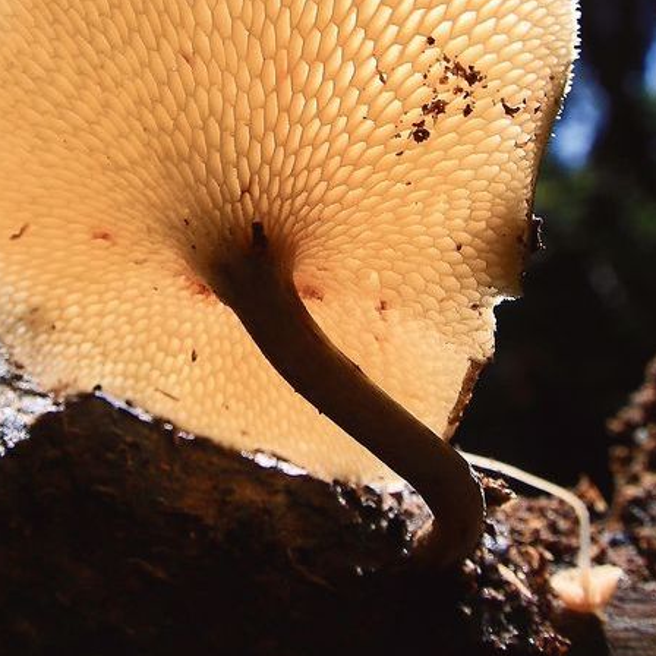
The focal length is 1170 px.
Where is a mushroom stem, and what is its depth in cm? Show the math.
Pixel: (352, 396)
Edges: (224, 258), (478, 543)
Size in pixels = √((478 - 224)² + (543 - 258)²) = 382 px
Actual size ≈ 3.2 cm
Depth = focal length · actual size / size in pixels = 1170 · 3.2 / 382 = 9.8 cm
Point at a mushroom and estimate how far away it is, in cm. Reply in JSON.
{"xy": [259, 131], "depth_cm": 10.3}
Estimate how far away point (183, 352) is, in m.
0.12
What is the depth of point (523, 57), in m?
0.10
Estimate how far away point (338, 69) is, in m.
0.10
